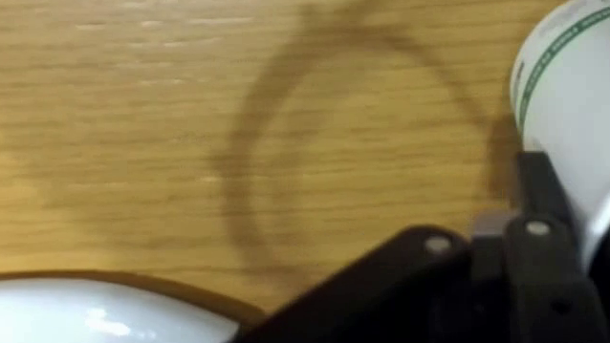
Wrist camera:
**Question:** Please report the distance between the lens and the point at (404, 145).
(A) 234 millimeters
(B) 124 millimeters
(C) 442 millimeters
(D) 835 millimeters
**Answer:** A

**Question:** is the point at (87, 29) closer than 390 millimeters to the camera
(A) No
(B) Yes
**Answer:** B

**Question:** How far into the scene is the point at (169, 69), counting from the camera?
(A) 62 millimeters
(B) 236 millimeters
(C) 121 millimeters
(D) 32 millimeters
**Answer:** B

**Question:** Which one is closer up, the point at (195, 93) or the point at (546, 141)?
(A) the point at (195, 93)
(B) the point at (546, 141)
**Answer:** B

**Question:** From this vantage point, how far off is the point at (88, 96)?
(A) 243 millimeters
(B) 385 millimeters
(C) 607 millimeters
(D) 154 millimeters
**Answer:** A

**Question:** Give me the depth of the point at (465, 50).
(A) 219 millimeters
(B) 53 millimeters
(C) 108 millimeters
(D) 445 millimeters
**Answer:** A

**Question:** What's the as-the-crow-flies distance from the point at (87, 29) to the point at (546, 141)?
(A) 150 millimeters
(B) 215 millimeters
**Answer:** A

